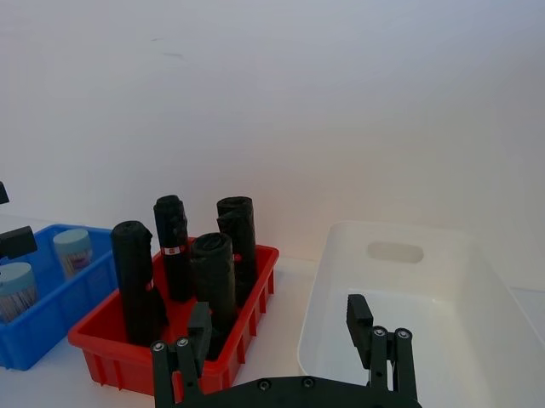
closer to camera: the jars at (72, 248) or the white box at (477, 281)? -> the white box
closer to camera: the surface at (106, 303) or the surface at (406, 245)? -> the surface at (106, 303)
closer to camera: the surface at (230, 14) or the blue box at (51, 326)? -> the blue box at (51, 326)
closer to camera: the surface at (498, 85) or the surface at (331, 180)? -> the surface at (498, 85)
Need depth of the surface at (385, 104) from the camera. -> 485 millimeters
